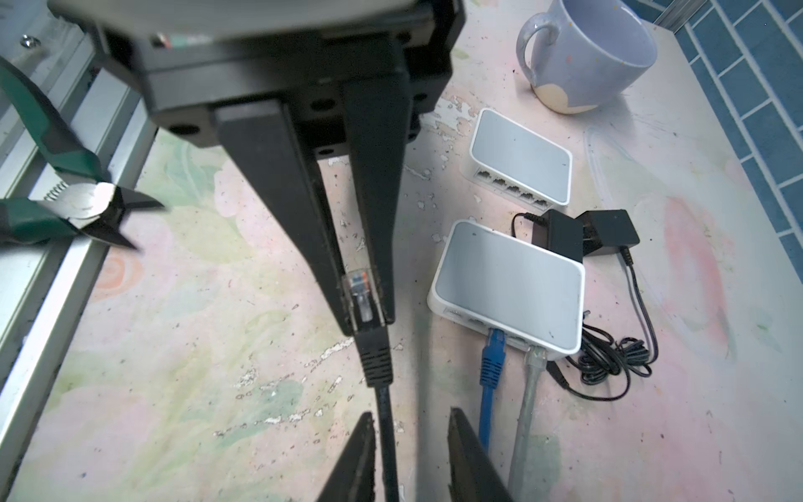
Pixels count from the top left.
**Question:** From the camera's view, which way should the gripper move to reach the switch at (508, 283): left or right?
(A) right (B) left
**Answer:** A

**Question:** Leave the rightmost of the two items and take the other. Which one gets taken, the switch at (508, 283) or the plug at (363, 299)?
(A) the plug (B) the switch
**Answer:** A

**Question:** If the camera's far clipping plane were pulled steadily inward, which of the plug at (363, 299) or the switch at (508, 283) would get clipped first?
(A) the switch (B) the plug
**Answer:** A

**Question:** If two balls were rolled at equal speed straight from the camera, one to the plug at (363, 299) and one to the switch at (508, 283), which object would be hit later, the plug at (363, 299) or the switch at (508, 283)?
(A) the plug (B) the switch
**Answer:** B

